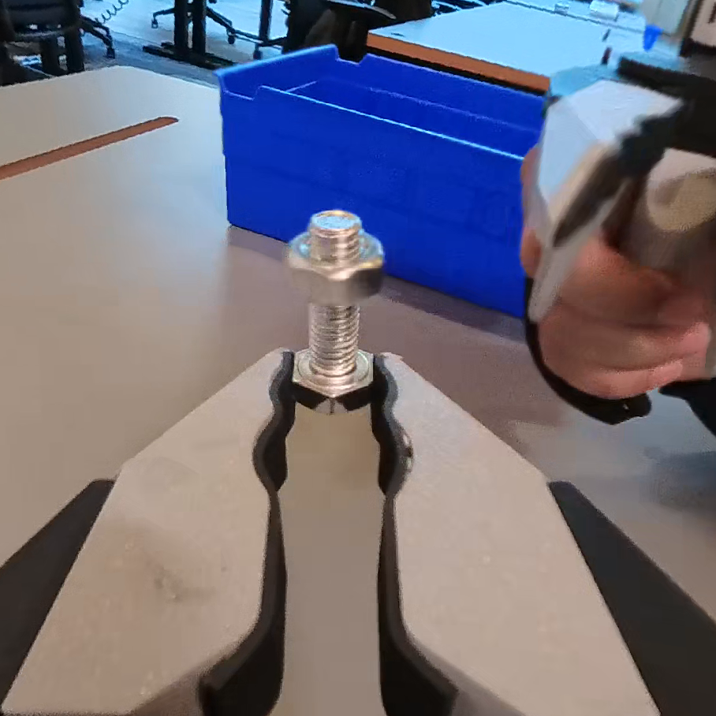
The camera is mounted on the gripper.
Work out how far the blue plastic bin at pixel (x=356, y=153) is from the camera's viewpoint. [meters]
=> 0.419m
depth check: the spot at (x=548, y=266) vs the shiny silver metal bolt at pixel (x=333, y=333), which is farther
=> the spot at (x=548, y=266)
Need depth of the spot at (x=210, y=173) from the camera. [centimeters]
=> 57.4cm
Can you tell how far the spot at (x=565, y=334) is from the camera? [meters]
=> 0.242m
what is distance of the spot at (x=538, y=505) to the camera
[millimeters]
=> 90mm
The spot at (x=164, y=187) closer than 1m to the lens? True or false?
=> true
